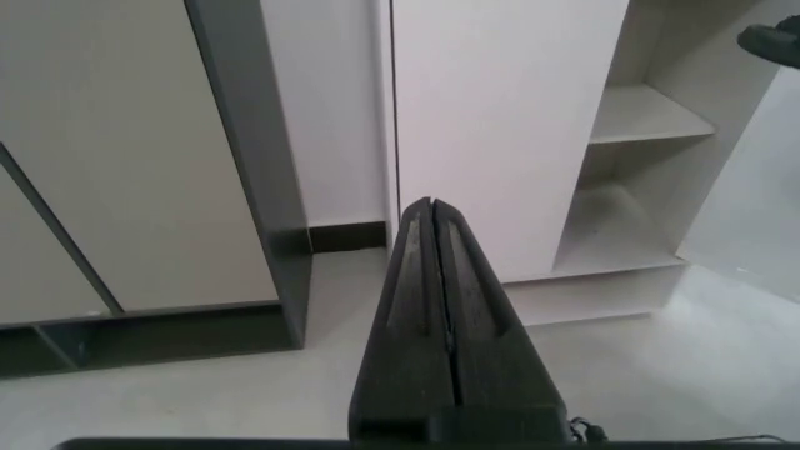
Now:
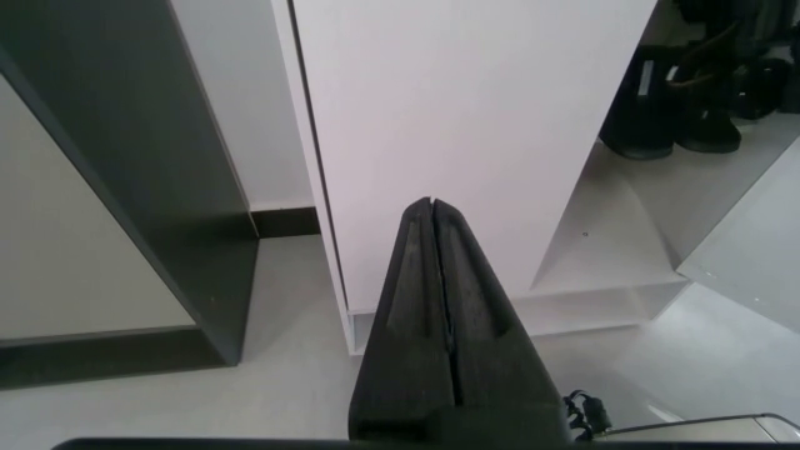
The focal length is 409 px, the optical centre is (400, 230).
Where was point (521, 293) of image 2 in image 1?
[544, 274]
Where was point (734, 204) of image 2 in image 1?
[709, 188]
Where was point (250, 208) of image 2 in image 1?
[309, 224]
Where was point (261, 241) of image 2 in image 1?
[315, 256]
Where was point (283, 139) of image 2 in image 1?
[340, 163]
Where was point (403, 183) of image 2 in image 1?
[453, 165]
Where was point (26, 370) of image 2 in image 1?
[125, 354]
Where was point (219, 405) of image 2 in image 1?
[288, 382]
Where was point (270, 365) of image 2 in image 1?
[330, 351]
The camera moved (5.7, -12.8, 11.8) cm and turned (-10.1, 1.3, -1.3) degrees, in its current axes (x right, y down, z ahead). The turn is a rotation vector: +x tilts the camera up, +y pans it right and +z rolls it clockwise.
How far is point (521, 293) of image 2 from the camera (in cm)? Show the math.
In image 1: (544, 274)
Lens distortion: small
Without the rotation = (544, 274) rotated by (10.1, -1.3, 1.3) degrees = (533, 205)
Disparity in y = 205 − 293 = -88 px
Pixels from centre = 205 − 230 = -25 px
Depth = (focal length × move down − pixels from centre × move ahead) / disparity = (409 × (-12.8) − (-25) × 11.8) / (-88) = (-5235.2 − (-295)) / (-88) = -4940.2 / (-88) = 56.1 cm
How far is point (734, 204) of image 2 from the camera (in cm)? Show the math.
In image 1: (709, 188)
Lens distortion: small
Without the rotation = (709, 188) rotated by (10.1, -1.3, 1.3) degrees = (706, 122)
Disparity in y = 122 − 204 = -82 px
Pixels from centre = 122 − 230 = -108 px
Depth = (focal length × move down − pixels from centre × move ahead) / disparity = (409 × (-12.8) − (-108) × 11.8) / (-82) = (-5235.2 − (-1274.4)) / (-82) = -3960.8 / (-82) = 48.3 cm
